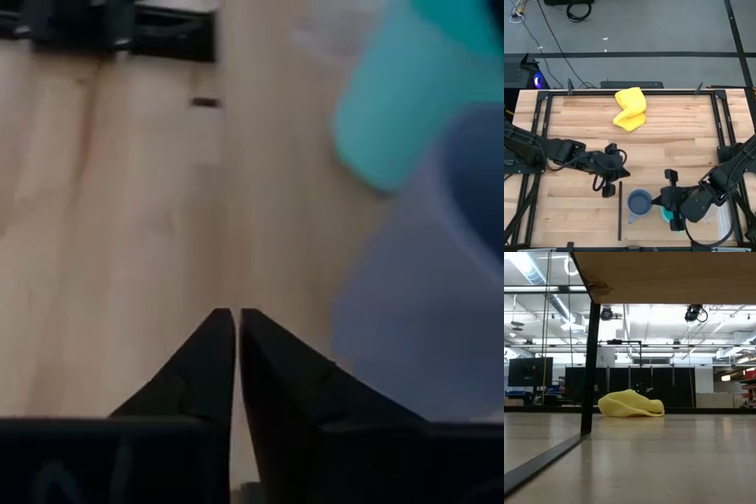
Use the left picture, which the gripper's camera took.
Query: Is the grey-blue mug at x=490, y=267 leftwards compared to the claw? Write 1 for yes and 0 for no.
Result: 0
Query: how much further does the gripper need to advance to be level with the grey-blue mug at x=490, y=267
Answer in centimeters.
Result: ~1.9 centimeters.
